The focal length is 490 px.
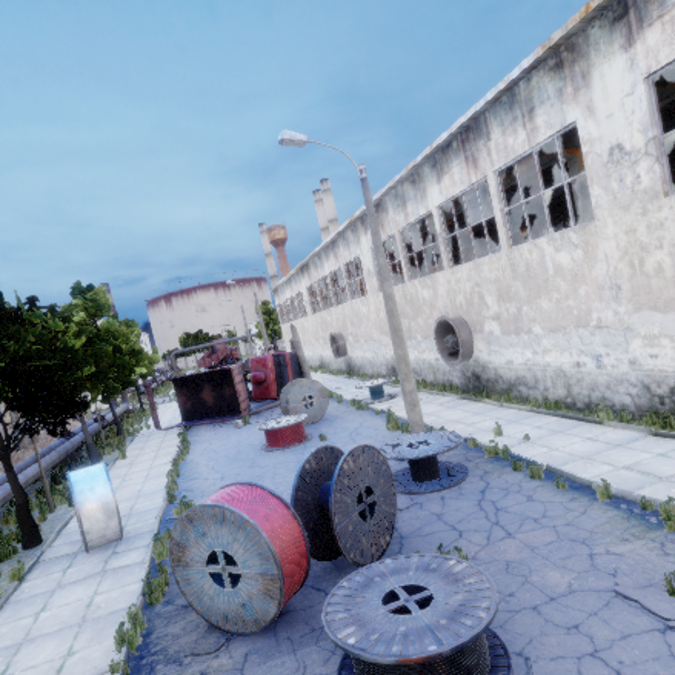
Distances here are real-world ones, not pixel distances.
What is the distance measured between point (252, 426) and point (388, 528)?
1664 centimetres

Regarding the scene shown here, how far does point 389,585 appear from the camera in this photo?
6.24 m

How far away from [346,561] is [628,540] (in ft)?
15.0

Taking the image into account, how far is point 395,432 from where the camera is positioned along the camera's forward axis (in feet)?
57.3

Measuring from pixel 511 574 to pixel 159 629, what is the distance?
18.8 feet

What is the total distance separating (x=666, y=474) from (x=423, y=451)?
186 inches

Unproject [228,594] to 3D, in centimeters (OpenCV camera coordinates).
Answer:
(-166, 389, 723)

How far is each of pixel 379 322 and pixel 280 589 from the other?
23701 millimetres

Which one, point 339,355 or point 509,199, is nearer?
point 509,199

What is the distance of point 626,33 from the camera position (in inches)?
451

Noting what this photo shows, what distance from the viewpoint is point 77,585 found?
1018cm

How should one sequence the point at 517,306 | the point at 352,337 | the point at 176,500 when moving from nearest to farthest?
1. the point at 176,500
2. the point at 517,306
3. the point at 352,337

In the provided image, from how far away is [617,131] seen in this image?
12171 mm

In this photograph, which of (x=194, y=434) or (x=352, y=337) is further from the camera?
(x=352, y=337)

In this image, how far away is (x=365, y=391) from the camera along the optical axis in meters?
28.4

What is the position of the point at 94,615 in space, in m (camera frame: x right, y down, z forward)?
(-4.50, 5.15, 8.71)

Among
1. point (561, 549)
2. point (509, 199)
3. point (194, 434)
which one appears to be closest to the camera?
point (561, 549)

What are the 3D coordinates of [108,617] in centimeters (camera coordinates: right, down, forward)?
(-416, 508, 855)

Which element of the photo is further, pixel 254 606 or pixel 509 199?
pixel 509 199

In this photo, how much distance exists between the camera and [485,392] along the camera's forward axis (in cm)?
1928

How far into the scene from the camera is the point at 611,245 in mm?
12985

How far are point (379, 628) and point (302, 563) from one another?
2228mm

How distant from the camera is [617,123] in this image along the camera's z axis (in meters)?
12.1
